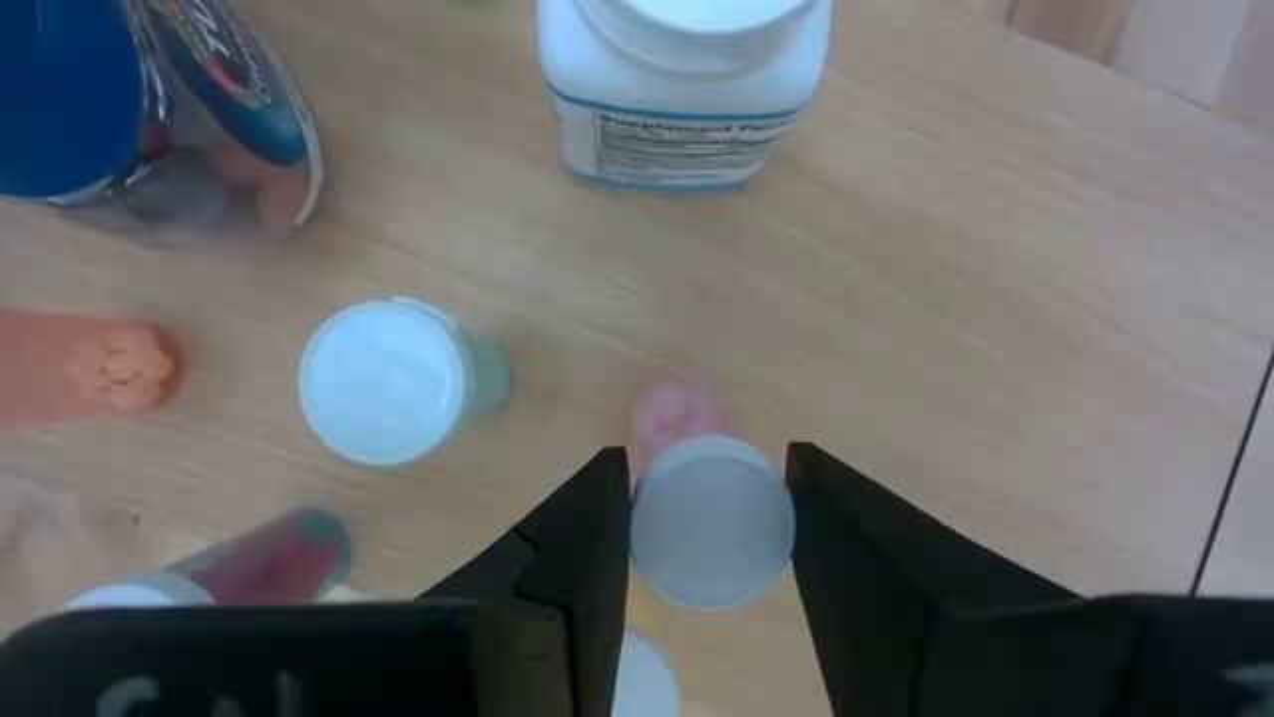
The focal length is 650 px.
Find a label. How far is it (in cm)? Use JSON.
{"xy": [687, 148], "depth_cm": 12.8}
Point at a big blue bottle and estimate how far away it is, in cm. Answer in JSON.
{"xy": [140, 100], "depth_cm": 9.3}
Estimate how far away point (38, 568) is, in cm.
19.9
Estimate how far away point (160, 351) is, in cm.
15.3
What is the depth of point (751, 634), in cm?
16.6
